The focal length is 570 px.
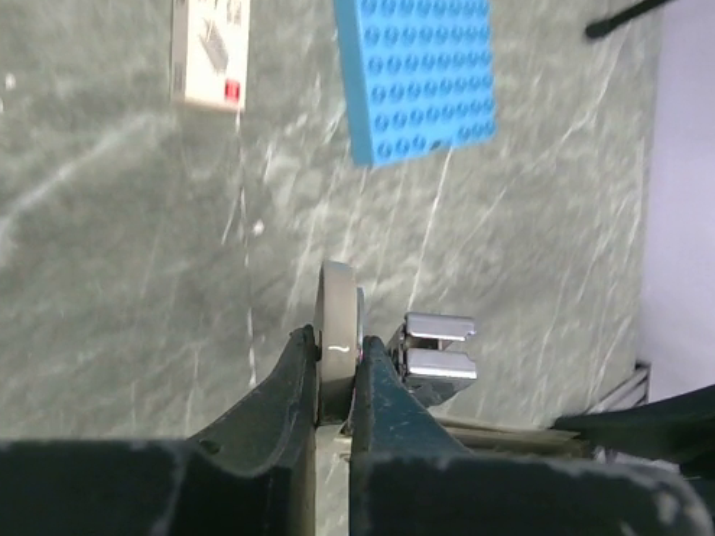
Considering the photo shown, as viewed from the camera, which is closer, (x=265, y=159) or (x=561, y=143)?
(x=265, y=159)

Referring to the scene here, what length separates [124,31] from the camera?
0.244 m

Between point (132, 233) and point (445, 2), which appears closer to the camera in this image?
point (132, 233)

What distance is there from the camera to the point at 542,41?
0.481m

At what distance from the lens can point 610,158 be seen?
61.1 centimetres

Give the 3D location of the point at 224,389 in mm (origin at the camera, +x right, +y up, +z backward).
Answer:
(-71, -65, -301)

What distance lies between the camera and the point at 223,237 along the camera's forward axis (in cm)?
29.0

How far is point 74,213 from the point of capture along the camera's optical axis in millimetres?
239

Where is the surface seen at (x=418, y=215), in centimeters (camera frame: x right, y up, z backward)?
(4.3, 3.6, -39.5)

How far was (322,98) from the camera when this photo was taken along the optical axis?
1.063 ft

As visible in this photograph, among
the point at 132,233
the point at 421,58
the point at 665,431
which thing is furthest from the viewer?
the point at 421,58

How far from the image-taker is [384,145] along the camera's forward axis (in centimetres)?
33.2

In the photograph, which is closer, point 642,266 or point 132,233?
point 132,233

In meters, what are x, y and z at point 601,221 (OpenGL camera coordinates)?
(0.269, 0.051, -0.617)

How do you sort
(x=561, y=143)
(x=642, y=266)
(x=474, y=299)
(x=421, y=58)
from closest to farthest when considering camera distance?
(x=421, y=58), (x=474, y=299), (x=561, y=143), (x=642, y=266)

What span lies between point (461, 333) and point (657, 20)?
0.700 metres

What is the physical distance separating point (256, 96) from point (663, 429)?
0.891 feet

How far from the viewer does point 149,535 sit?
0.101ft

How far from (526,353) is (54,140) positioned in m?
0.432

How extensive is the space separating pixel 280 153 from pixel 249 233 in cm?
4.7

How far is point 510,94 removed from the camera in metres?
0.458

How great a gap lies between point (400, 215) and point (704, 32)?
544mm

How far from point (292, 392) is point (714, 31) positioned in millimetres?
775
